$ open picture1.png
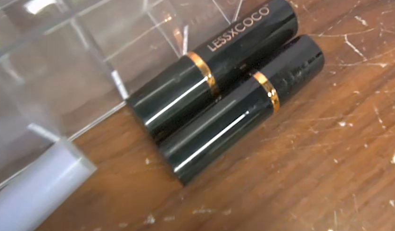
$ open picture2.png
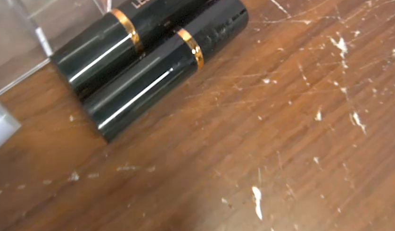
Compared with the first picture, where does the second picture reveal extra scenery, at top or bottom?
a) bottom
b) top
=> a)
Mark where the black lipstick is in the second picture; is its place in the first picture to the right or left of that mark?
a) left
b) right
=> b)
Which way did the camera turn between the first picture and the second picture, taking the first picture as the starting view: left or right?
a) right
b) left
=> a)
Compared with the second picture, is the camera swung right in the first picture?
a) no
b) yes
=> a)
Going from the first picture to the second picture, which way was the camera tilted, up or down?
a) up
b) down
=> b)
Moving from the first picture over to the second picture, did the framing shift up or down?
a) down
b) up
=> a)
